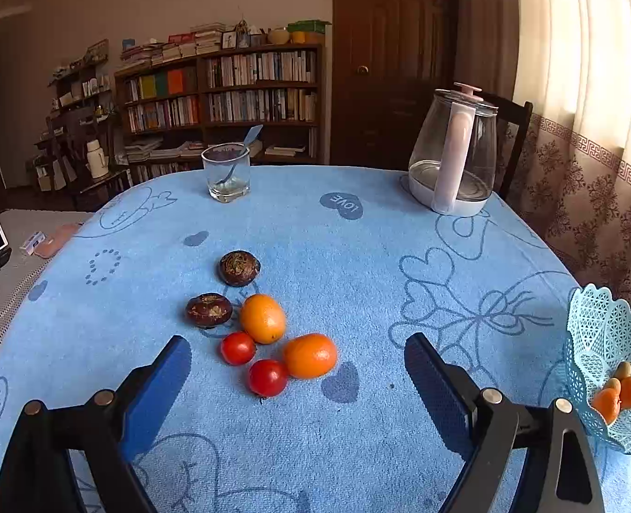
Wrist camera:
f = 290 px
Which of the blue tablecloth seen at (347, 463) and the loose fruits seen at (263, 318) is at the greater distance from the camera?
loose fruits
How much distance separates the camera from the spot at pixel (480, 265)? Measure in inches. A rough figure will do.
12
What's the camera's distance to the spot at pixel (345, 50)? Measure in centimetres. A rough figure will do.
151
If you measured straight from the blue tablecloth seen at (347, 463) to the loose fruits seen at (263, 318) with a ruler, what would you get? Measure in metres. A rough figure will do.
0.13
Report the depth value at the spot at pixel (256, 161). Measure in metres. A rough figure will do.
1.84
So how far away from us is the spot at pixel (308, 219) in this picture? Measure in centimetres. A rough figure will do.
38
